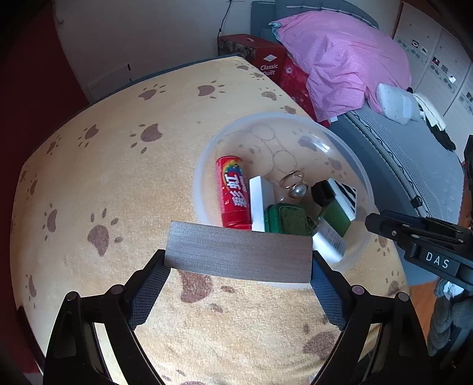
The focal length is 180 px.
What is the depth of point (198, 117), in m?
0.277
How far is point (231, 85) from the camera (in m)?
0.322
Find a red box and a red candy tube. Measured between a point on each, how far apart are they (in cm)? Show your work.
Red box: at (266, 55), depth ≈ 94.1 cm
Red candy tube: at (233, 194), depth ≈ 19.1 cm
Gap in the image plane ≈ 100.5 cm
Depth gap = 94.1 - 19.1 = 75.0 cm
Total distance = sqrt(gap in the image plane^2 + depth gap^2) = sqrt(100.5^2 + 75.0^2) = 125.4 cm
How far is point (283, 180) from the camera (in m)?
0.224
